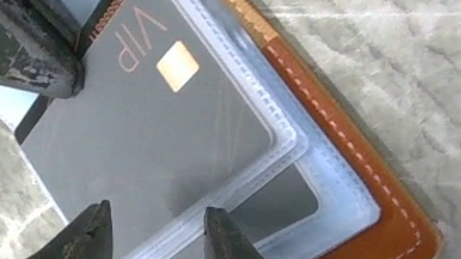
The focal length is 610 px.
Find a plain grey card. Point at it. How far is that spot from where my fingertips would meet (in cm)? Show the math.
Where the fingertips would meet: at (154, 219), depth: about 14.9 cm
Plain grey card: at (156, 134), depth: about 15.9 cm
Forward = object depth - fingertip depth = 15.9 - 14.9 = 1.0 cm
Right of the fingertips: about 0.0 cm
Down from the fingertips: about -2.1 cm
Total distance = sqrt(forward^2 + right^2 + down^2) = sqrt(1.0^2 + 0.0^2 + (-2.1)^2) = 2.3 cm
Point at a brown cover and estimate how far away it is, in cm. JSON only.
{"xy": [397, 244], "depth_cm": 13.3}
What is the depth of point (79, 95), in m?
0.172
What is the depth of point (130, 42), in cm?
15.4
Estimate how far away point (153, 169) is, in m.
0.164
